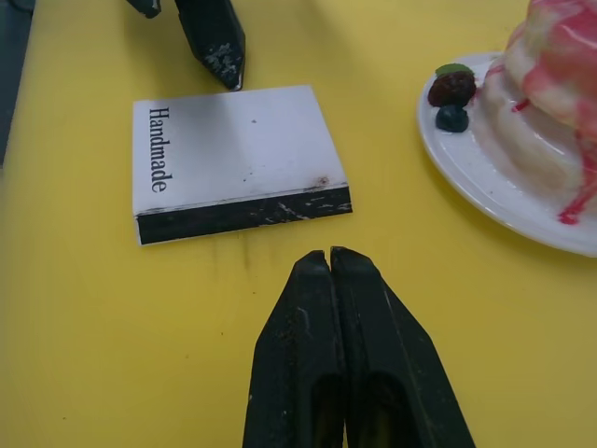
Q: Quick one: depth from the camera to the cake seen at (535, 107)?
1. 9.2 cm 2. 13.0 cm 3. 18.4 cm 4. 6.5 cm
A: 2
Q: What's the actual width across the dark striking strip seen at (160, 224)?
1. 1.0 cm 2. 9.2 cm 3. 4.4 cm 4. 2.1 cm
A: 1
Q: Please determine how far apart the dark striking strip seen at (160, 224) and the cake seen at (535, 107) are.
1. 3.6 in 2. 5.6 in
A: 2
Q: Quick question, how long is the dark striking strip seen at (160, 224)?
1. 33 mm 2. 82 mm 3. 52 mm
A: 2
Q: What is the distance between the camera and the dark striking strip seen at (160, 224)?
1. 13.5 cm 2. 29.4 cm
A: 1
